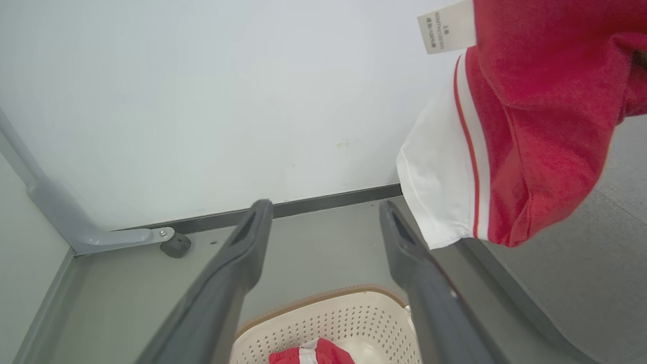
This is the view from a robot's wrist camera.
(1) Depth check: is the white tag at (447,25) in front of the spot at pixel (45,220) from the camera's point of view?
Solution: Yes.
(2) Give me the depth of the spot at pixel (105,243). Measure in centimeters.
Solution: Looks like 56.2 cm.
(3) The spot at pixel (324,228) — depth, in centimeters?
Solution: Somewhere near 72.1 cm.
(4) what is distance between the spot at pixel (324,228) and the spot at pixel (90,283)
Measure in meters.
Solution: Close to 0.554 m.
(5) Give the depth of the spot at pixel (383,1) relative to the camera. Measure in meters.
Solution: The spot at pixel (383,1) sits about 0.511 m away.
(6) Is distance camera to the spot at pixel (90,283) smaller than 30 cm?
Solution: No.
